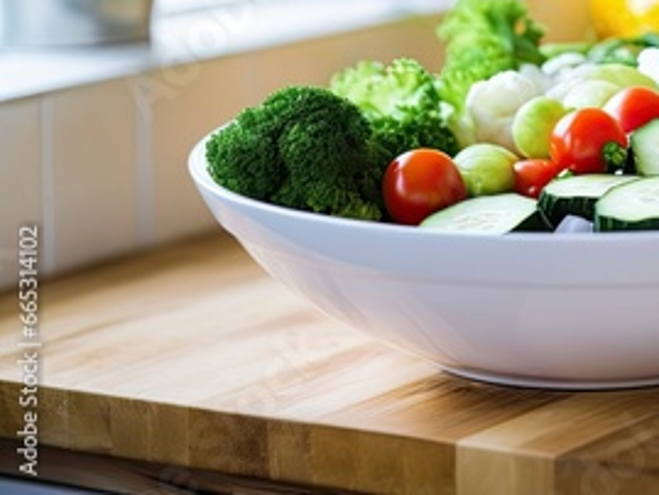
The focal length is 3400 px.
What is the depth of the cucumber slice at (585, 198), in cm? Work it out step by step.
Opposite edges: (539, 195), (634, 177)
Physical size ≈ 3.5 cm
Size in the image = √((634 − 539)² + (195 − 177)²) = 97 px
Distance = focal length × physical size ÷ size in the image = 3400 × 3.5 ÷ 97 = 122.7 cm
